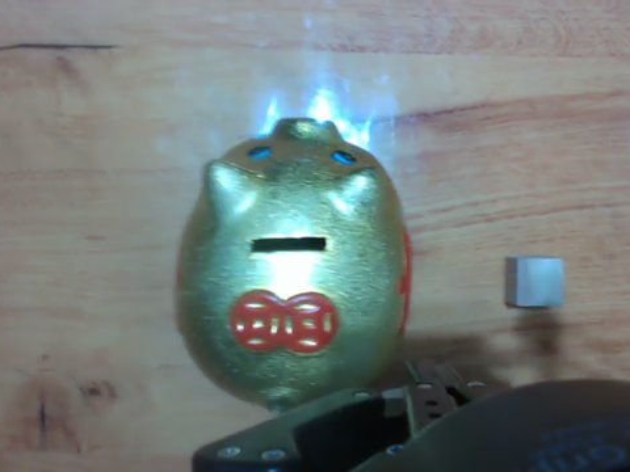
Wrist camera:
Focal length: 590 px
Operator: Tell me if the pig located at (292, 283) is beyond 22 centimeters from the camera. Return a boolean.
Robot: true
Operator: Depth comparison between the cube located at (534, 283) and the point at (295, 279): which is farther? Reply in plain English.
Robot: That's the cube located at (534, 283).
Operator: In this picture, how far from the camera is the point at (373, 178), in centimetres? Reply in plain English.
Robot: Looks like 28.8 centimeters.
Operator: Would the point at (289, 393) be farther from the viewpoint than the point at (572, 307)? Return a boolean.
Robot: false
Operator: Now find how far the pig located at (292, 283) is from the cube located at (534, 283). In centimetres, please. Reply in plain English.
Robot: Around 17.1 centimeters.
